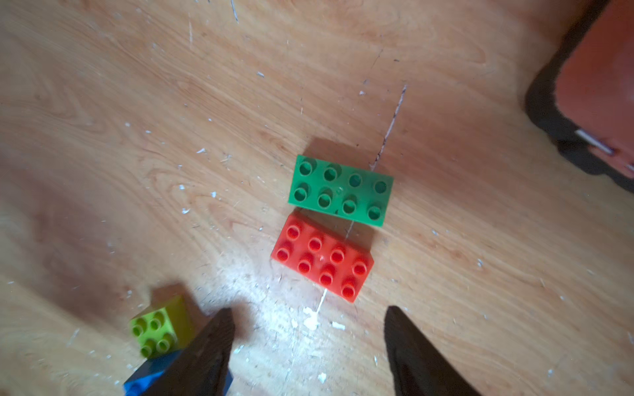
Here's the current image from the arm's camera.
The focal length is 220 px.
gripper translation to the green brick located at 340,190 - right by 1 inch; up by 1 inch; forward by 3 inches
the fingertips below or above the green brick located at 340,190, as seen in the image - below
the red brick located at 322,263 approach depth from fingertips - 2 inches
